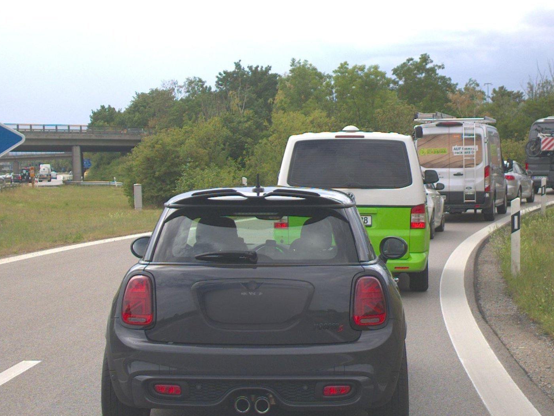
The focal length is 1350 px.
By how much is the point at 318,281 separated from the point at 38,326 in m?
6.42

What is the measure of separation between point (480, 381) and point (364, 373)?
2.77 metres

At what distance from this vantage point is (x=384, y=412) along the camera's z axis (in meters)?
7.28

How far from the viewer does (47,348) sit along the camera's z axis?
1158 cm

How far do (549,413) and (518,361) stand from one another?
7.95 ft

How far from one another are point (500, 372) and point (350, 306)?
3326 mm

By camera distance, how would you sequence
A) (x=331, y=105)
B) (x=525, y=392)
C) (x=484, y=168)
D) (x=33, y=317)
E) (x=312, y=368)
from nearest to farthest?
(x=312, y=368)
(x=525, y=392)
(x=33, y=317)
(x=484, y=168)
(x=331, y=105)

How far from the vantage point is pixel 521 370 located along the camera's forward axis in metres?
10.3

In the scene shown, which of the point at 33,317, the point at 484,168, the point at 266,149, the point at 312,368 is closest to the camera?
the point at 312,368

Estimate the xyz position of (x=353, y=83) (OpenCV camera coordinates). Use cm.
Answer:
(442, -720, 7851)

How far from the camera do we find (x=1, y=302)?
15.3 m

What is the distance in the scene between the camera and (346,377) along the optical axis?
720cm

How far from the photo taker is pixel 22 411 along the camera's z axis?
864 cm

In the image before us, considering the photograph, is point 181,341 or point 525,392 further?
point 525,392

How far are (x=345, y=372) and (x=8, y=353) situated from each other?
4851mm

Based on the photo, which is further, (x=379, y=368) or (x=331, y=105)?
(x=331, y=105)

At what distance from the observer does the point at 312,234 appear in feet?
24.1

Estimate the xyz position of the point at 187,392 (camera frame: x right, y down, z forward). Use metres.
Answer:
(-0.47, 0.97, 7.17)

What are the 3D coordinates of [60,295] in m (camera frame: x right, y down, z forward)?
(-2.56, 1.03, 16.04)

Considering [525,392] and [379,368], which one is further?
[525,392]

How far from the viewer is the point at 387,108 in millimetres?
78172

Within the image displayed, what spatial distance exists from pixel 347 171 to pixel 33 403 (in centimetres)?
954

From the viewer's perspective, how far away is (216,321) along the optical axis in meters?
7.28
